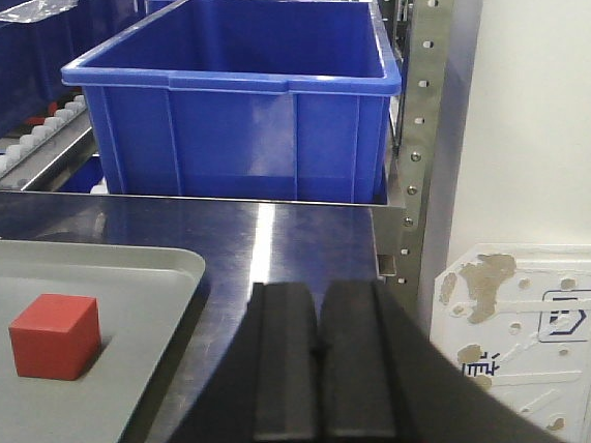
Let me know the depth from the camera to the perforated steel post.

674 mm

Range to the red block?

291 mm

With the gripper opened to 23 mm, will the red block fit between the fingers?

no

